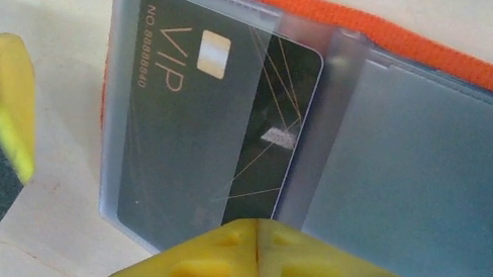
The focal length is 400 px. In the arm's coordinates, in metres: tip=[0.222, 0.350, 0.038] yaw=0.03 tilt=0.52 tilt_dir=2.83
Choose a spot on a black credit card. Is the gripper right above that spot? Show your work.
Black credit card: at (222, 127)
Spot straight below the gripper: (288, 201)
Error right in the picture ≈ -0.021 m
Error up in the picture ≈ 0.018 m
Picture right, in the arm's axes = (cos(yaw), sin(yaw)) = (cos(0.03), sin(0.03)) = (1.000, 0.030)
Picture up, in the arm's axes = (-sin(yaw), cos(yaw)) = (-0.030, 1.000)
Move = error right × picture right + error up × picture up = -0.021 × (1.000, 0.030) + 0.018 × (-0.030, 1.000) = (-0.022, 0.017) m
Target = tip + move = (0.222, 0.350) + (-0.022, 0.017) = (0.200, 0.367) m
Distance to move = √((-0.022)² + 0.017²) = 0.028 m
Lined up (within 0.02 m)? 0.028 ≥ 0.02, so no
